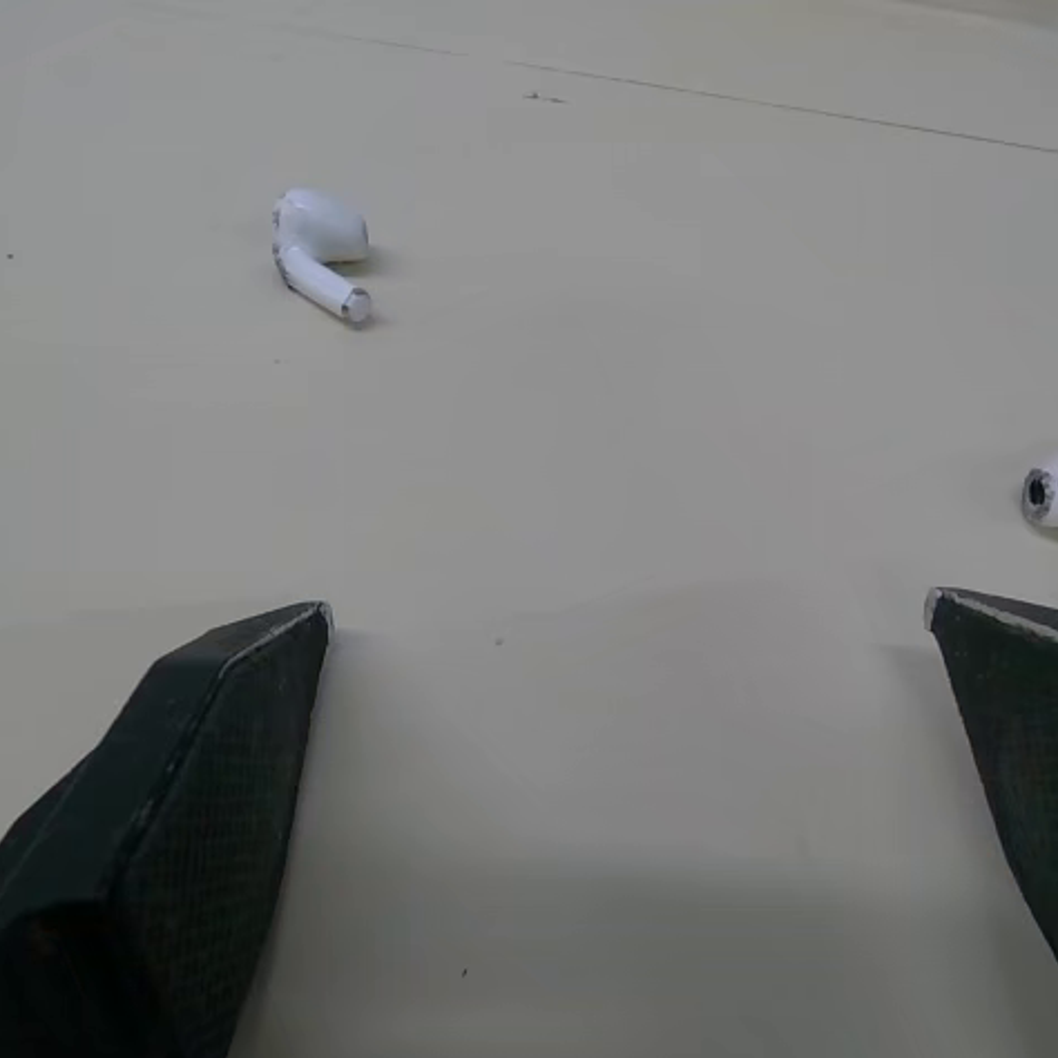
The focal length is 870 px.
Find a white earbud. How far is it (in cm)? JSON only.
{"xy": [322, 233], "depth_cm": 14.8}
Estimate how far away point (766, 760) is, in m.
0.100
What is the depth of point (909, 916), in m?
0.088
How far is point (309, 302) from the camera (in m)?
0.145
